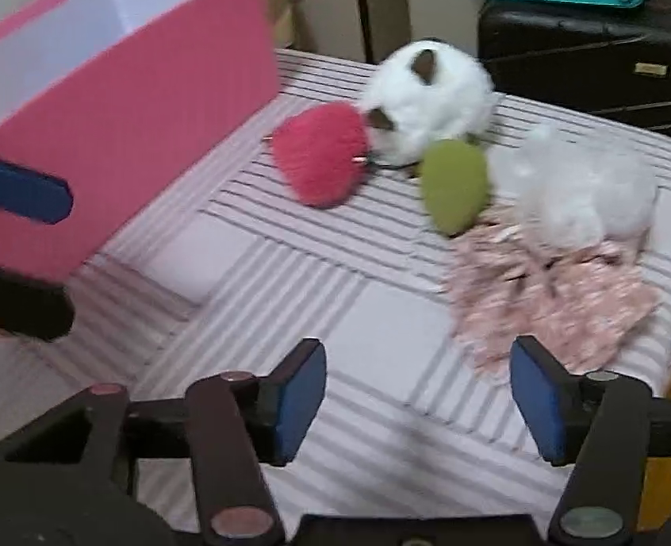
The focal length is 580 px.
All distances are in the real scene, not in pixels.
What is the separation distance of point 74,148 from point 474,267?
0.234 metres

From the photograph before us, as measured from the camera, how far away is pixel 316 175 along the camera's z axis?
1.107 feet

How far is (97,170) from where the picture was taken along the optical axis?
337 mm

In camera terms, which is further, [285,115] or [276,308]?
[285,115]

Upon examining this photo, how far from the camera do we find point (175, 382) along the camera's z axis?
281 mm

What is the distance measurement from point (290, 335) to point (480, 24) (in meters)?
0.735

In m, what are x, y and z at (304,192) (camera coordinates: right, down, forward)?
(-0.018, -0.047, 0.343)

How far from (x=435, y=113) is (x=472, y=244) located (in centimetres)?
10.5

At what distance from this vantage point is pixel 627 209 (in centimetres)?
23.9

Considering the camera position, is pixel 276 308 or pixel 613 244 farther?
pixel 276 308

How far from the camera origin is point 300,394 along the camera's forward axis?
4.73 inches

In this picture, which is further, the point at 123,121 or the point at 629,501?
the point at 123,121

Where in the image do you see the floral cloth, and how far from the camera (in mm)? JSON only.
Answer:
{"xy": [543, 296], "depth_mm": 239}

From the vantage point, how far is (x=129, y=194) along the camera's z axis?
0.364 meters

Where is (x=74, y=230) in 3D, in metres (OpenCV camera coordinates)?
(-0.161, -0.023, 0.338)

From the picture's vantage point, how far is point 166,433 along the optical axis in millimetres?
94

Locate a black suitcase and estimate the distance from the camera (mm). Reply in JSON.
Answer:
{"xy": [591, 59], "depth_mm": 779}

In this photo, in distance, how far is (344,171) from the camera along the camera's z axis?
34.0cm

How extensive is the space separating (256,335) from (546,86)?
73.7 cm
